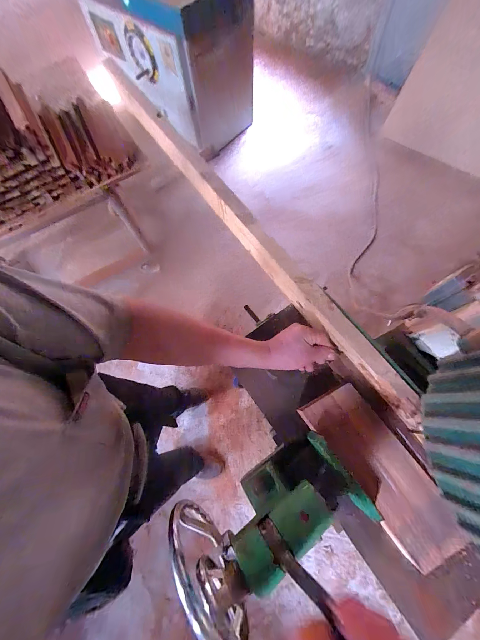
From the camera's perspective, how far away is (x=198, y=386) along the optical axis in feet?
4.313

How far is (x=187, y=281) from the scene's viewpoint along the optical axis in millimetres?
1701

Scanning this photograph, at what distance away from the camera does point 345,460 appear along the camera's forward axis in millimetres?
387

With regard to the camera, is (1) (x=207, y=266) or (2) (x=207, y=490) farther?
(1) (x=207, y=266)

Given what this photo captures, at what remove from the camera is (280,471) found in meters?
0.414

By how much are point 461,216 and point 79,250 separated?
255.8cm

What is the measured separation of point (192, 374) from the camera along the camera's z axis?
4.384ft

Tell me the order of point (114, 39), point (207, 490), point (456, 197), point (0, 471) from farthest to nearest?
point (456, 197) → point (114, 39) → point (207, 490) → point (0, 471)

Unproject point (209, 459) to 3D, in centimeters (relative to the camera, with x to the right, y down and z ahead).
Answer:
(-14.9, 67.0, 118.3)

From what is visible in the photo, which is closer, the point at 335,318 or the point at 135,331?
the point at 135,331

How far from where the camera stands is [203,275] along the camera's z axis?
159.7 cm

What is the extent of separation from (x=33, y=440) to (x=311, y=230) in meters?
1.851

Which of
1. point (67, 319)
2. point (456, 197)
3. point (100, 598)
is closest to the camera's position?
point (67, 319)

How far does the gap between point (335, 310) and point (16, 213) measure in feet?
3.154

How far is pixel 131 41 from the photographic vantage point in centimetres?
120.9

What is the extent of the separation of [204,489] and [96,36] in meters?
2.432

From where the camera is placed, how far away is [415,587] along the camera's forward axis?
36.7cm

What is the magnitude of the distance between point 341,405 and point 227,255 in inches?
49.80

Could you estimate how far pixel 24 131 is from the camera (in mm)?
655

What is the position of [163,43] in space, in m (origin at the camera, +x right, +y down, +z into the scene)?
(-0.335, -1.210, 1.074)

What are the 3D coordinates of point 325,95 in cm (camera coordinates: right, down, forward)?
(69.8, -182.4, 199.6)

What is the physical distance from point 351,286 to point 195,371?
1.061m

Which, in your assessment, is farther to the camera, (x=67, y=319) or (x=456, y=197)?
(x=456, y=197)
